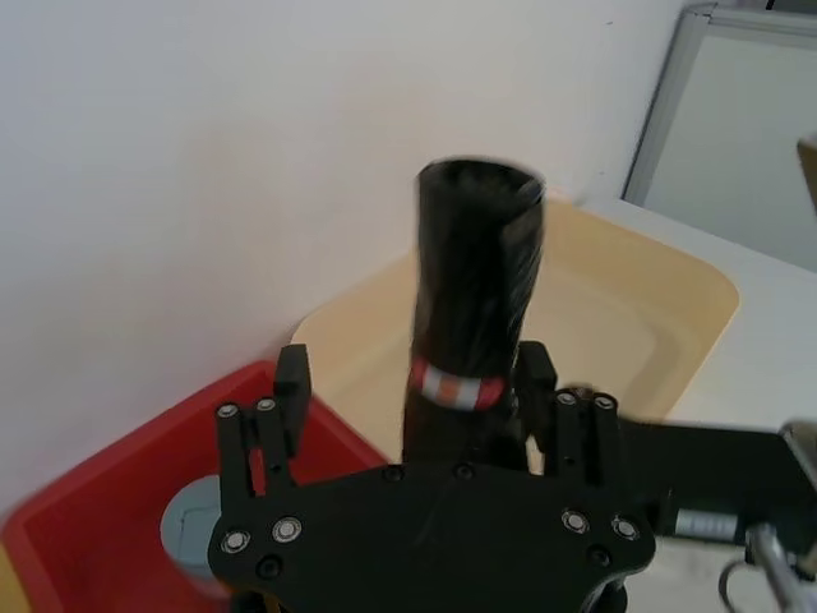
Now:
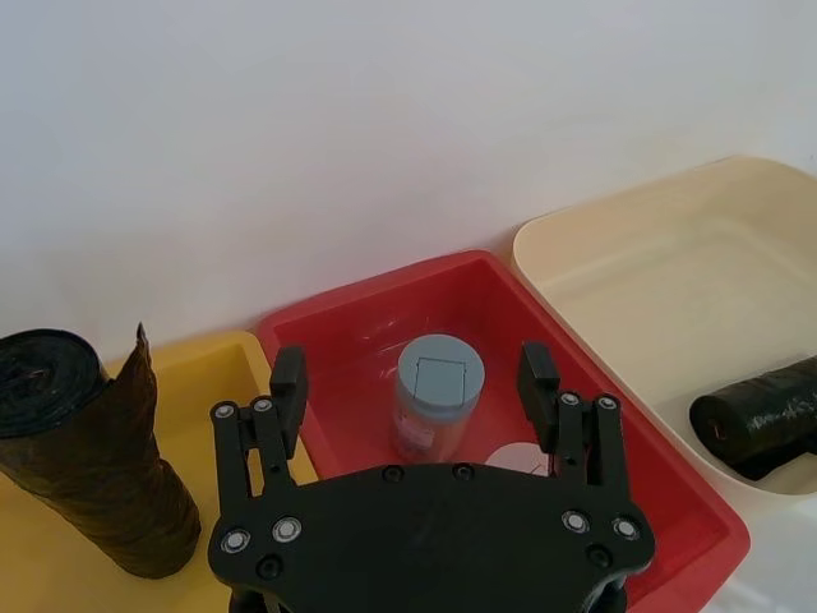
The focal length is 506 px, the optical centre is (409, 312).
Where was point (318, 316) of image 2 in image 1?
[81, 489]
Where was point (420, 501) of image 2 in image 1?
on the gripper
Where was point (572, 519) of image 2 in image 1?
on the gripper
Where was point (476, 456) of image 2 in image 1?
hidden
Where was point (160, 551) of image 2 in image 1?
out of view
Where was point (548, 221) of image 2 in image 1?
[326, 312]
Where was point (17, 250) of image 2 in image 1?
out of view
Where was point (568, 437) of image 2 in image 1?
on the gripper
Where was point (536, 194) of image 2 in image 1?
[303, 292]
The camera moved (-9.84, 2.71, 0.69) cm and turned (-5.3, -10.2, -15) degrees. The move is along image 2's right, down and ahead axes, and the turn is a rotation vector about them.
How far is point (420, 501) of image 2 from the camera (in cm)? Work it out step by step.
Match in image 1: it moves with the camera, so can't triangulate
Depth ≈ 10.4 cm
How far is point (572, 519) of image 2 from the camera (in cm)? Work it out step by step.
Match in image 1: it moves with the camera, so can't triangulate
Depth ≈ 10.1 cm
